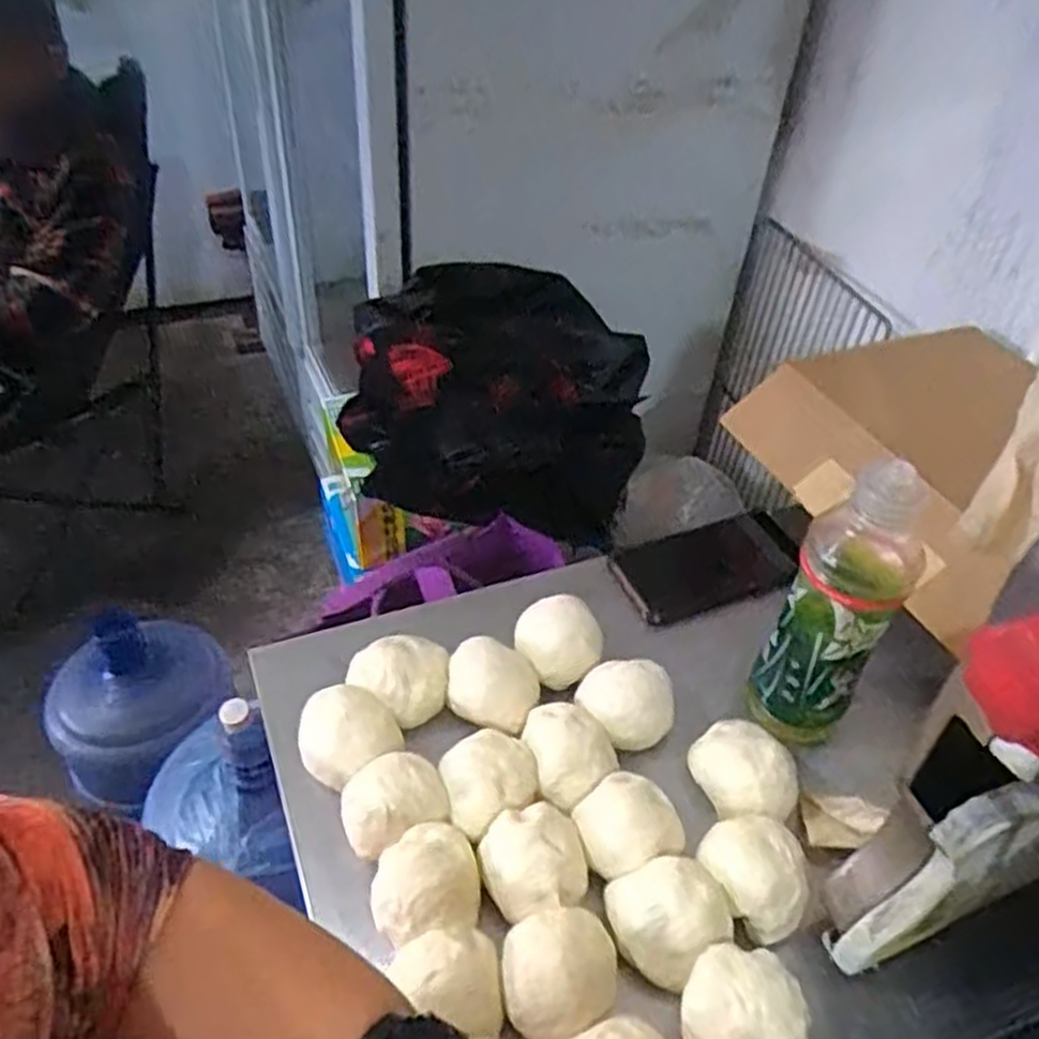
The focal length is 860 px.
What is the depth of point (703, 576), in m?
0.730
